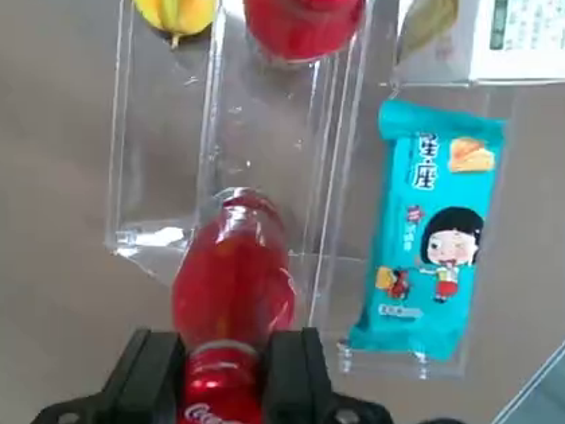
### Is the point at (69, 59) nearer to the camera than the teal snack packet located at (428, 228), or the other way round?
the teal snack packet located at (428, 228)

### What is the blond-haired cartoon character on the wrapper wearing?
The cartoon character has black hair, not blond; it wears red and white.

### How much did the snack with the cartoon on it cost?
The photo can't show its price.

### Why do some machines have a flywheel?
A flywheel stores rotational energy and helps keep the machine's speed steady.

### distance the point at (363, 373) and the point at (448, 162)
roughly 279 mm

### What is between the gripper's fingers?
A red bottle.

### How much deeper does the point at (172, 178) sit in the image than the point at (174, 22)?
roughly 73 mm

